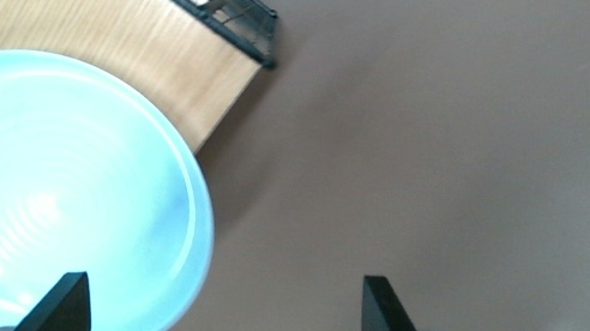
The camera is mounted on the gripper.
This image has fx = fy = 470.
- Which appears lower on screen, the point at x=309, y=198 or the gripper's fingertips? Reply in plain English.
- The gripper's fingertips are lower in the picture.
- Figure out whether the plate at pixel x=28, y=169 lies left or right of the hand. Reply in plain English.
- To reach the plate at pixel x=28, y=169, the hand has to go left.
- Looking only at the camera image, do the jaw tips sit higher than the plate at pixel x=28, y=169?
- No.
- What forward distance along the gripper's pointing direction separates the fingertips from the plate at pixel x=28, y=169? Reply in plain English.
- Along where the gripper points, the separation between its tips and the plate at pixel x=28, y=169 is 3.9 inches.
